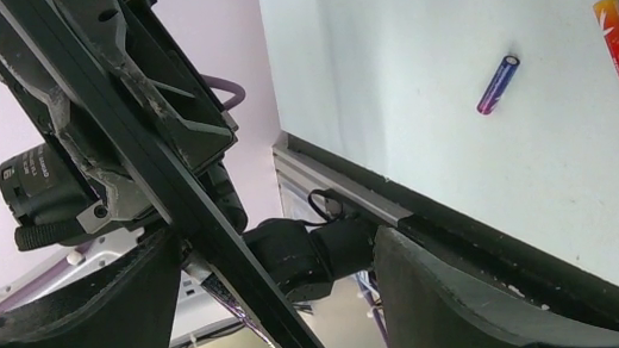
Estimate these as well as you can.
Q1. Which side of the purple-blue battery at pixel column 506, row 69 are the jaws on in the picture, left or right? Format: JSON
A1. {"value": "left"}

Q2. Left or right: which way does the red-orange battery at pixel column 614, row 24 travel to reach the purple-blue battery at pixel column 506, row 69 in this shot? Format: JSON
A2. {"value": "left"}

